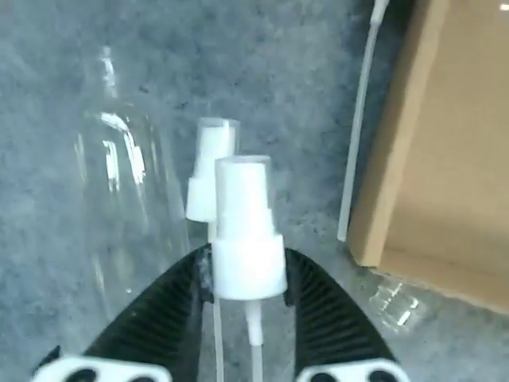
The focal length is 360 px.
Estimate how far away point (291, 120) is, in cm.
15.3
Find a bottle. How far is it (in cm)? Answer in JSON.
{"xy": [137, 238], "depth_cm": 16.9}
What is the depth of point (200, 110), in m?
0.158
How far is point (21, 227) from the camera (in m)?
0.176
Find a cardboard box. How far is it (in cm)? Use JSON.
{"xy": [430, 222], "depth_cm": 14.7}
